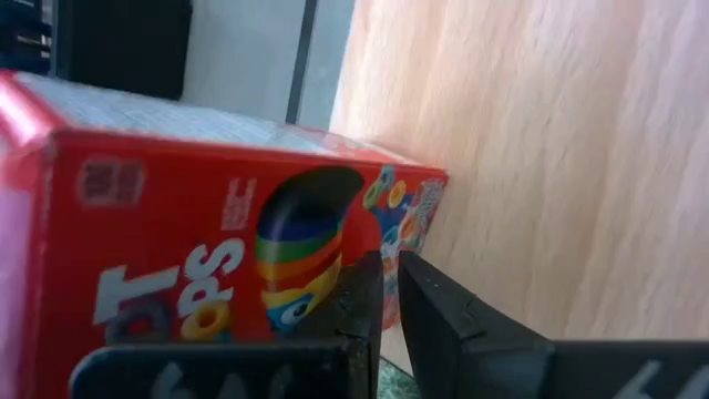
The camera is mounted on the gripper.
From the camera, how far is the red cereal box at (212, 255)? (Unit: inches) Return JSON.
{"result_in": 2.6}
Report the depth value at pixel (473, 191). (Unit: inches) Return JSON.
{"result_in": 5.2}
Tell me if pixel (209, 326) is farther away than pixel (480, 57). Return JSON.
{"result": false}
